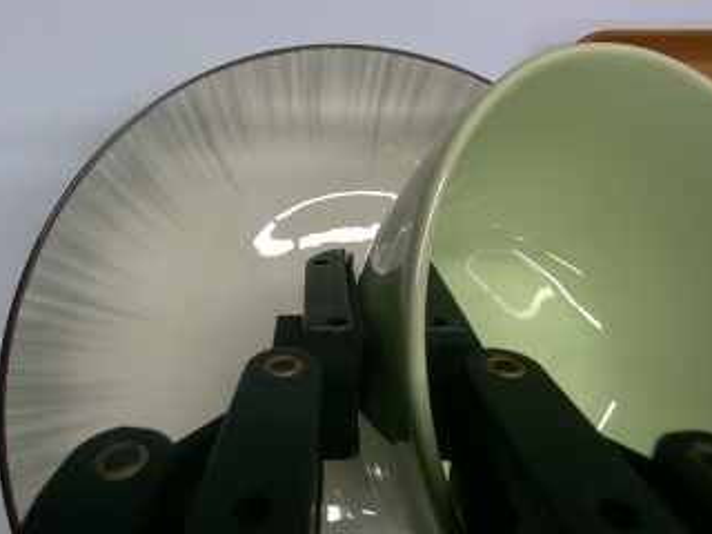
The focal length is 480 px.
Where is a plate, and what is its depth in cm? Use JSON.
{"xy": [250, 174], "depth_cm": 14.4}
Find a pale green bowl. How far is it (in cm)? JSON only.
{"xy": [595, 210], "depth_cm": 15.3}
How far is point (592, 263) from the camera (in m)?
0.164
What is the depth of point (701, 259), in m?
0.135
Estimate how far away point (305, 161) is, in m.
0.151
